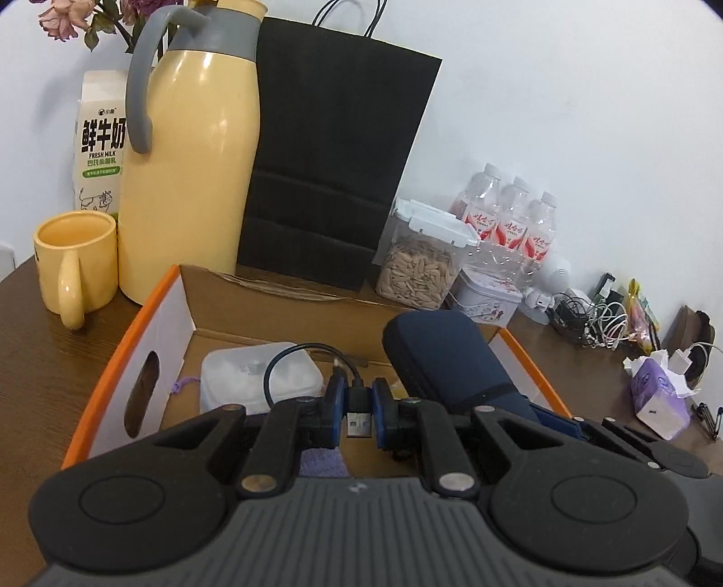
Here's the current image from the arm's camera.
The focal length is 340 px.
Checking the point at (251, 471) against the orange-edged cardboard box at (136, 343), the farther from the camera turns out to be the orange-edged cardboard box at (136, 343).
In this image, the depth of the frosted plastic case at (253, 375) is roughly 17.1 cm.
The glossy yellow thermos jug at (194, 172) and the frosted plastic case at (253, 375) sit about 19.0 cm from each other.
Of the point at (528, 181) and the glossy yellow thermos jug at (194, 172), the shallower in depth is the glossy yellow thermos jug at (194, 172).
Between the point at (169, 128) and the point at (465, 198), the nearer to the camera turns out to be the point at (169, 128).
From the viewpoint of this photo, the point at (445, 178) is 51.6 cm away.
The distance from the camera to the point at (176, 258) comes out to 28.2 cm.
